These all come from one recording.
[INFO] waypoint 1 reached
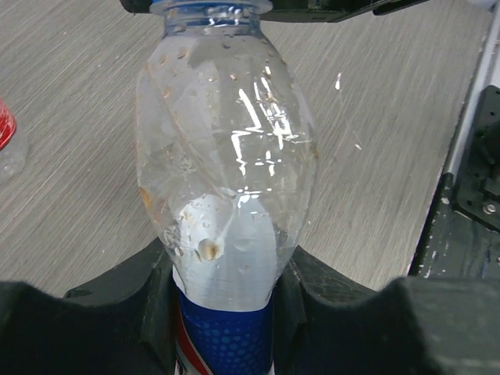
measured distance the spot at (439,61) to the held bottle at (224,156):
49.5 cm.
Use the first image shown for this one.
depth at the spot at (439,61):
46.7 cm.
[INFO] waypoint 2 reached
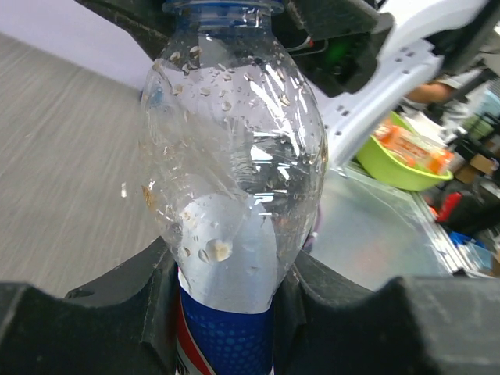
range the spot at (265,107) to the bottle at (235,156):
1.4 cm.
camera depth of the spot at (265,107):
8.0 cm.
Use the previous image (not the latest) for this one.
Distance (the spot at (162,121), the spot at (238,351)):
6.6 cm.
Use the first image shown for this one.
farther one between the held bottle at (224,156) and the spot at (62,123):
The spot at (62,123).
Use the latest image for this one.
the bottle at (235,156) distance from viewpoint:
7.9 cm.
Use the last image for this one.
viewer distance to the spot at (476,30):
39.1 cm.
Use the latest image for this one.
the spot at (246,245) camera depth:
8.1 cm.
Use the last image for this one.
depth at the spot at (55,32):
59.4 cm.
